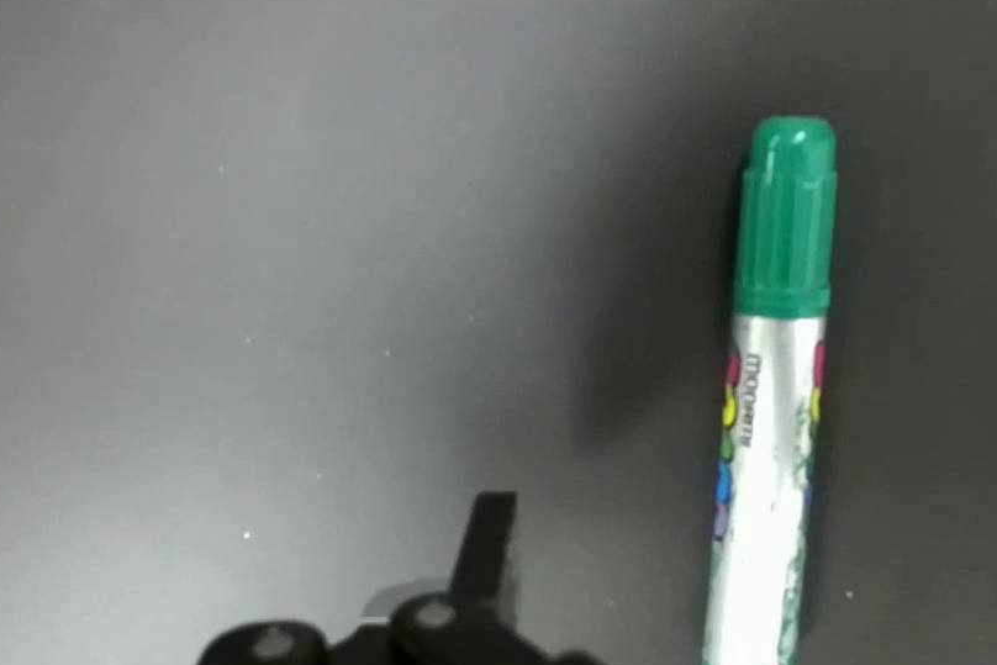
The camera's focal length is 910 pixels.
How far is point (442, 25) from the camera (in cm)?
15.8
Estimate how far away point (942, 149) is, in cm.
16.8
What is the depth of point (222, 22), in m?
0.158
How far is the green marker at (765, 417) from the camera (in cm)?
16.9
